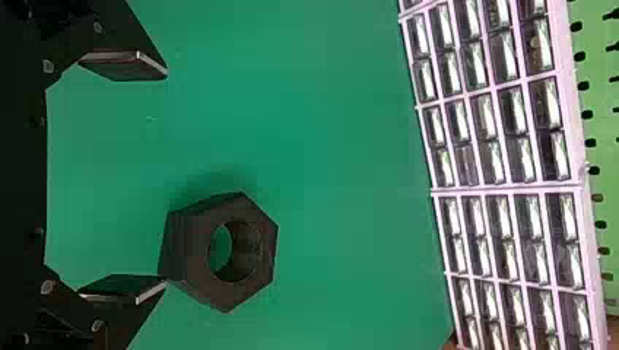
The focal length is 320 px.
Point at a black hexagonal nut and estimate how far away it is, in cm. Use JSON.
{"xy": [222, 288], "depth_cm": 24.8}
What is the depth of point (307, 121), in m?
0.397
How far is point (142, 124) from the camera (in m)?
0.262
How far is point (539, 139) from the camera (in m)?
0.472
